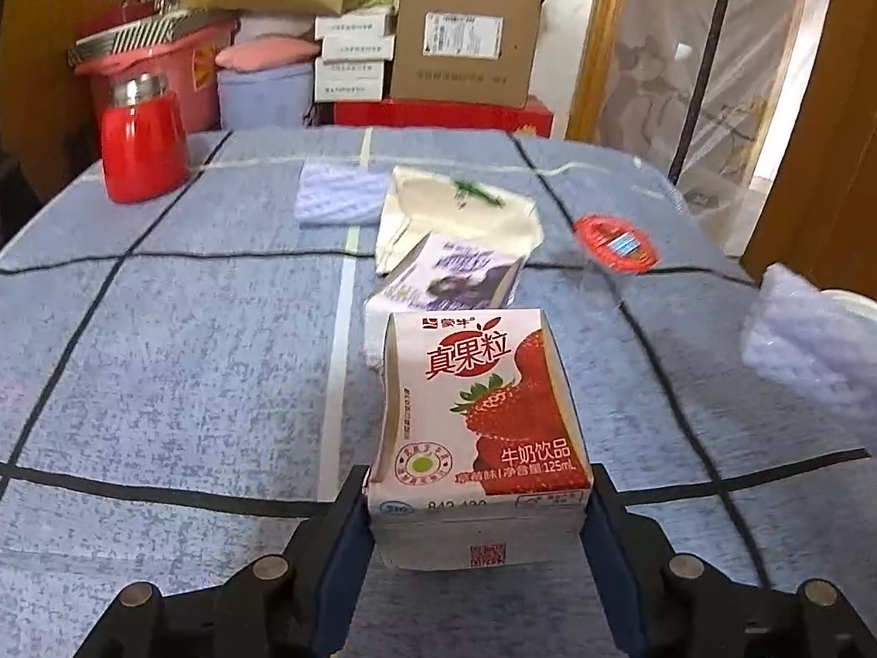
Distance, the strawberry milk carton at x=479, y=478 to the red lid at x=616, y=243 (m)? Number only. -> 0.179
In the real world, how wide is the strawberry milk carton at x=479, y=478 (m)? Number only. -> 0.048
